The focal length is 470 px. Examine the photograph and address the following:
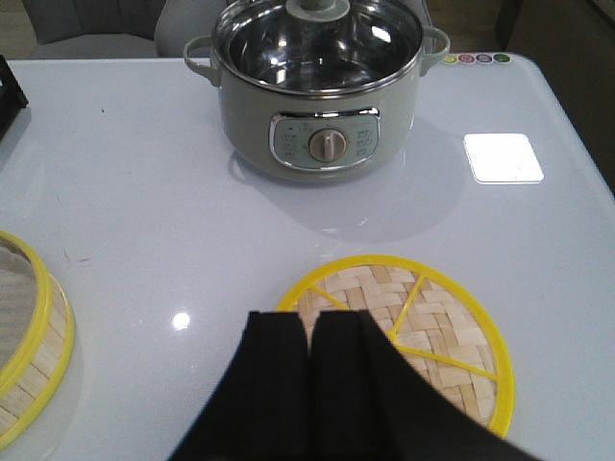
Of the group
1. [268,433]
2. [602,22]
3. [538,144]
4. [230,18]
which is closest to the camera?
[268,433]

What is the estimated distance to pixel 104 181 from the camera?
589 mm

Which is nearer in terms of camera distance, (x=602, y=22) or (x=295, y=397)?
(x=295, y=397)

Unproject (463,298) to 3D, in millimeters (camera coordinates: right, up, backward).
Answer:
(154, -76, -459)

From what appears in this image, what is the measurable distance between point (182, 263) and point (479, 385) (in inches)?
12.32

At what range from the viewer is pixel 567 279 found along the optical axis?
497 millimetres

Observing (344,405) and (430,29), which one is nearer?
(344,405)

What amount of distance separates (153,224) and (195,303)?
0.402 feet

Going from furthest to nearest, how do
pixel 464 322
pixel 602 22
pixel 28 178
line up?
pixel 602 22
pixel 28 178
pixel 464 322

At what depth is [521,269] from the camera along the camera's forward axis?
1.658ft

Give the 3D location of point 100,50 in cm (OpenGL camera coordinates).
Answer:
(-56.0, 46.4, -131.0)

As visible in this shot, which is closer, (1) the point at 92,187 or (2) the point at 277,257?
(2) the point at 277,257

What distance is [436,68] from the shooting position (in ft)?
2.47

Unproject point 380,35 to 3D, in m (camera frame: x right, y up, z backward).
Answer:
(0.085, 0.209, -0.538)

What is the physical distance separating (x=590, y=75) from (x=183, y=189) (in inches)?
43.59

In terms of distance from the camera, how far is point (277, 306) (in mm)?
456

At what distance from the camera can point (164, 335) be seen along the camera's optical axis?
455 millimetres

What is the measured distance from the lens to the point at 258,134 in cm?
52.2

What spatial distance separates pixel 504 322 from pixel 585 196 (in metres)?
0.22

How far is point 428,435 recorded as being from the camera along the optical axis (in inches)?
2.76

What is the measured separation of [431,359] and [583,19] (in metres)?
1.20

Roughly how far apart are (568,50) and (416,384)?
146.7 cm

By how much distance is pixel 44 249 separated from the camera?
0.52 m
